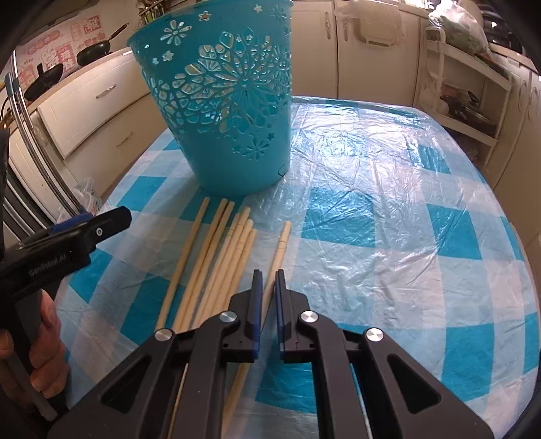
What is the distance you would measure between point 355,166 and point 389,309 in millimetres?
141

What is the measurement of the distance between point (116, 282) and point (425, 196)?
0.29 m

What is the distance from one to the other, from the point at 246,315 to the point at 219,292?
0.05 meters

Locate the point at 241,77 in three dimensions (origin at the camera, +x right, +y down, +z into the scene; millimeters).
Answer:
(-17, -88, 99)

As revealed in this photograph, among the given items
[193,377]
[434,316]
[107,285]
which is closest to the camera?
[193,377]

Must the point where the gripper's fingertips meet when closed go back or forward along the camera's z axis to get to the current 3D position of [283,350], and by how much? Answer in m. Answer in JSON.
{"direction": "back", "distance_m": 0.066}

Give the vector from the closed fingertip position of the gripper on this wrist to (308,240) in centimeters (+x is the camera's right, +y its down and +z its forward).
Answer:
(2.6, -2.7, 1.6)

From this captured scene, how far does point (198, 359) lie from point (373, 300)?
0.10 m

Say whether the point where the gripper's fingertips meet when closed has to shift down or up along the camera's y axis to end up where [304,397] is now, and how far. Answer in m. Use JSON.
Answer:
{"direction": "down", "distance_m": 0.055}

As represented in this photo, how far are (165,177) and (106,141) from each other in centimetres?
103.9

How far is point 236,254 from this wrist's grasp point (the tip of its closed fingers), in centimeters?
3.2

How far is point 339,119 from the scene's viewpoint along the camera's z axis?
25.3 cm

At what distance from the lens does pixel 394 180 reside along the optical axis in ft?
0.56

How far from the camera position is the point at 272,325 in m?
0.11

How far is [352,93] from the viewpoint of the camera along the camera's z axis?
0.76 metres

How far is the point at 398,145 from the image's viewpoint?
0.676 ft

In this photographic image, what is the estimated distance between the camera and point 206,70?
89 mm

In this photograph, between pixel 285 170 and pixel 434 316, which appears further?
pixel 285 170

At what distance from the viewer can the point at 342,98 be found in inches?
31.57

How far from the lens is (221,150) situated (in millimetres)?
140

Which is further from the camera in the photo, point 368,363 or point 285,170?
point 285,170

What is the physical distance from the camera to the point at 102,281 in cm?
14.0

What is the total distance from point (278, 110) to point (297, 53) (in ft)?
2.94

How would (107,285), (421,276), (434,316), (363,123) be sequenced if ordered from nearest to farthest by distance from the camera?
1. (434,316)
2. (421,276)
3. (107,285)
4. (363,123)

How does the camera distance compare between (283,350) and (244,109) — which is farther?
(244,109)

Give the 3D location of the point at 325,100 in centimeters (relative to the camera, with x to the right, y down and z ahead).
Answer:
(9.4, -21.6, 30.0)

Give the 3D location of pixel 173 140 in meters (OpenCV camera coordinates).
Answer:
(-0.150, -0.132, 0.278)
